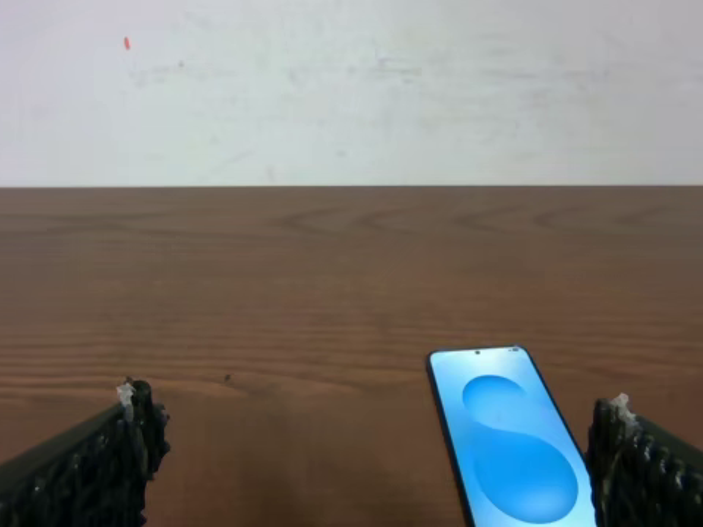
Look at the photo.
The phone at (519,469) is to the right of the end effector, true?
Yes
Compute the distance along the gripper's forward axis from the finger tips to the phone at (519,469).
0.116 metres
